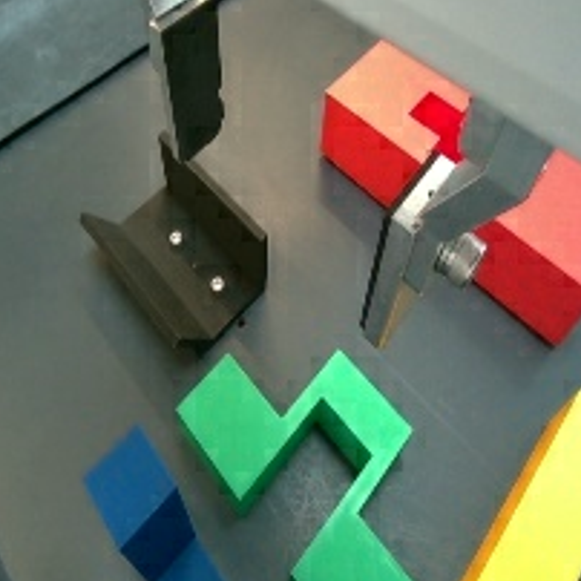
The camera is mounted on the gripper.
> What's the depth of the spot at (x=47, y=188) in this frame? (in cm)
Approx. 39.4 centimeters.
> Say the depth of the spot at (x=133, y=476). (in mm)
Approx. 188 millimeters.
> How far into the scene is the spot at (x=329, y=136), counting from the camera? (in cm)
Approx. 41.0 centimeters.
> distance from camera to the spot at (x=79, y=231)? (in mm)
Approx. 373 millimeters.
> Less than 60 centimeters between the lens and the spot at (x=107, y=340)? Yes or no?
Yes.
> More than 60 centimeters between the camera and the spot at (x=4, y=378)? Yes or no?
No.
